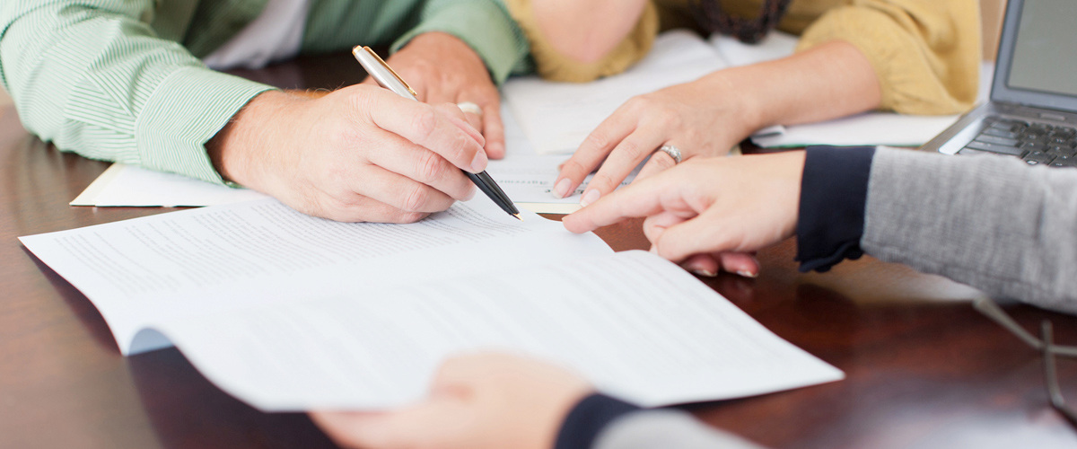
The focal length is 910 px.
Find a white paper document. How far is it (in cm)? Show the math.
Location: (408, 303)
Endpoints: (21, 238), (841, 374)
Size in pixels = sqrt((841 - 21)^2 + (374 - 238)^2) = 831 px
True size: about 34.1 cm
Distance = focal length * true size / size in pixels = 910 * 34.1 / 831 = 37.3 cm
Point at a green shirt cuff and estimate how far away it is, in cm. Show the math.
Location: (189, 119)
Endpoints: (145, 166), (232, 75)
Size in pixels = sqrt((232 - 145)^2 + (166 - 75)^2) = 126 px
True size: about 7.5 cm
Distance = focal length * true size / size in pixels = 910 * 7.5 / 126 = 54.2 cm
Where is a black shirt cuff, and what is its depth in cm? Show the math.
Location: (833, 206)
Endpoints: (819, 270), (844, 147)
Size in pixels = sqrt((844 - 819)^2 + (270 - 147)^2) = 126 px
True size: about 5.6 cm
Distance = focal length * true size / size in pixels = 910 * 5.6 / 126 = 40.4 cm
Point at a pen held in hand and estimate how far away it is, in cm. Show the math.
Location: (407, 92)
Endpoints: (355, 45), (521, 220)
Size in pixels = sqrt((521 - 355)^2 + (220 - 45)^2) = 241 px
True size: about 13.2 cm
Distance = focal length * true size / size in pixels = 910 * 13.2 / 241 = 49.8 cm
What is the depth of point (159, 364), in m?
0.375
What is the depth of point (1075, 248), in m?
0.375
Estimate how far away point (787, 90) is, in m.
0.621
